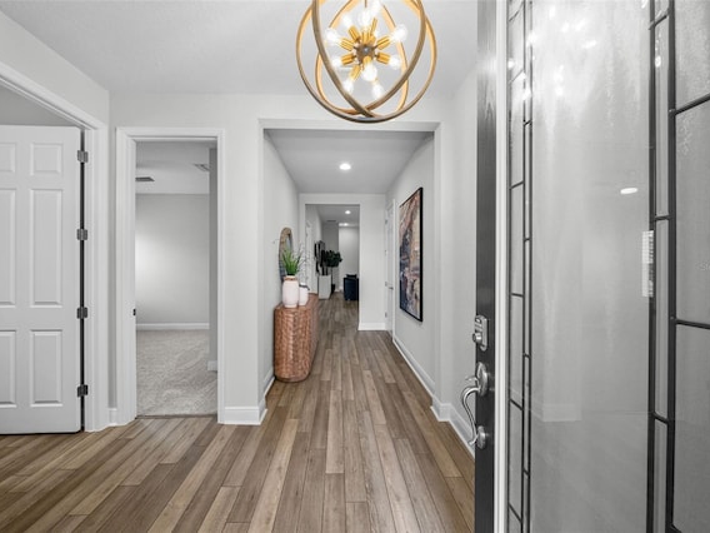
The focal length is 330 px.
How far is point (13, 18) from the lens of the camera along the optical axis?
1840 mm

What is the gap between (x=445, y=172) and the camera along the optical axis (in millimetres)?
2828

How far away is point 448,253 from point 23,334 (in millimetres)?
3322

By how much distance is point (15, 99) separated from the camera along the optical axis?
2597 mm

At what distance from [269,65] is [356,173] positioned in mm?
2578

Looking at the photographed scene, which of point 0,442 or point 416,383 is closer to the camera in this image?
point 0,442

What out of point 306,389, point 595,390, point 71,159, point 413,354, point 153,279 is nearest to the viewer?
point 595,390

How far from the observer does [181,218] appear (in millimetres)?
6323

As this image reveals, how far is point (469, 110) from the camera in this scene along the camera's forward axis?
246 centimetres

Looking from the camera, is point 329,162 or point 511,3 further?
point 329,162

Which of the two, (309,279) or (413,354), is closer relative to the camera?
(413,354)

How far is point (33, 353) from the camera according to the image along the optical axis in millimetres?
2396

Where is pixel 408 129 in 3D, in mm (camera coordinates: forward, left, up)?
(2914, -455, 1194)

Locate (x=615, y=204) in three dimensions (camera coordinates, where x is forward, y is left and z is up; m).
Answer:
(0.57, -0.43, 0.10)

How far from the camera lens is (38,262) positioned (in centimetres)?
240

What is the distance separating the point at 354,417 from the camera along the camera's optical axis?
9.12ft

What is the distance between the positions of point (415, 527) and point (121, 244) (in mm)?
2813

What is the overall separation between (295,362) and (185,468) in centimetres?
155

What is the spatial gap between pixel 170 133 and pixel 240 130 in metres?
0.57

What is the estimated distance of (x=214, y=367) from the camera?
400 cm

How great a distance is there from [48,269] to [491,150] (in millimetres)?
3083

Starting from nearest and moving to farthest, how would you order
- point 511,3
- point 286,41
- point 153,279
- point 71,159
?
point 511,3
point 286,41
point 71,159
point 153,279

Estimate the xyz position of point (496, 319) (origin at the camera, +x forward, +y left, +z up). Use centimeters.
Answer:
(82, -34, -13)
